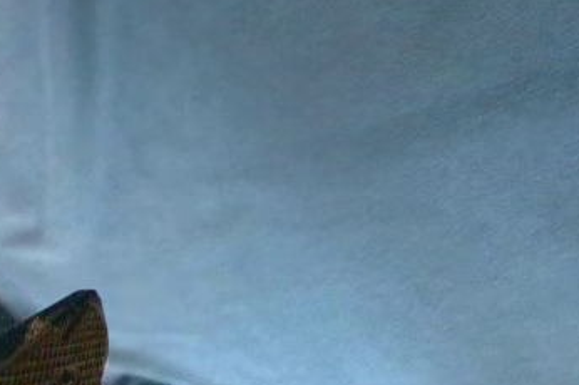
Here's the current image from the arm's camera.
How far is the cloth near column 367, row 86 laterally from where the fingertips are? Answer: It comes to 0.007 m right.
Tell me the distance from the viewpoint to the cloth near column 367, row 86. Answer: Depth: 0.195 m.
